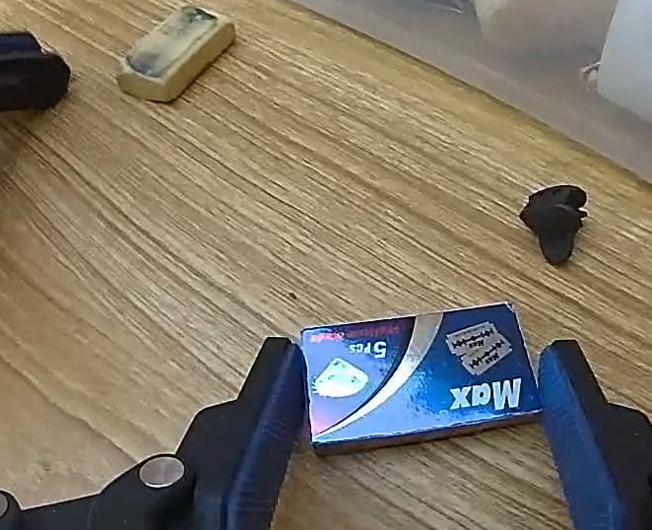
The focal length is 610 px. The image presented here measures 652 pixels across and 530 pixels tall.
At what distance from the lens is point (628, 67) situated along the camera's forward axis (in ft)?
0.432

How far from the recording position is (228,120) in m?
0.182

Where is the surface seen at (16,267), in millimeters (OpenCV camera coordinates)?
(-88, 2, 157)

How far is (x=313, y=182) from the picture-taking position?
0.545 feet

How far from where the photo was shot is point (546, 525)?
0.111 m

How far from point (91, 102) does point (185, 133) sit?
0.138ft

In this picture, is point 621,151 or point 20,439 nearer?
point 20,439

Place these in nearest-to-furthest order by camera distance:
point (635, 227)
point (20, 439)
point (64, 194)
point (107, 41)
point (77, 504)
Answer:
point (77, 504), point (20, 439), point (635, 227), point (64, 194), point (107, 41)

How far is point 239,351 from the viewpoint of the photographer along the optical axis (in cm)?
13.9

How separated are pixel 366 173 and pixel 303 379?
2.68 inches

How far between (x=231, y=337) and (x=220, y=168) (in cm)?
5.4

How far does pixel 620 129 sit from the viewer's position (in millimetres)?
148

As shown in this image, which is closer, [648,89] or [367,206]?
[648,89]

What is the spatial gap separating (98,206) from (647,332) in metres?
0.151

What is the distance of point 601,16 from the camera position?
4.99 inches

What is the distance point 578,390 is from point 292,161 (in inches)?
4.14

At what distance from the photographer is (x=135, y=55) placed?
188 mm

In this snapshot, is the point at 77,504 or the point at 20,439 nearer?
the point at 77,504

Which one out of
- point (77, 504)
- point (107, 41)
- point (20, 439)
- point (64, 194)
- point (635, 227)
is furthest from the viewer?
point (107, 41)

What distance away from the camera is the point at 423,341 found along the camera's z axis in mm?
125

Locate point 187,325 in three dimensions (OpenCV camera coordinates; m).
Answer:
(-0.034, 0.015, 0.144)

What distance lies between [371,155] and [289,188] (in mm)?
26

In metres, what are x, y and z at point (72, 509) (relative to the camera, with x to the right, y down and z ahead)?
(-0.038, 0.036, 0.079)
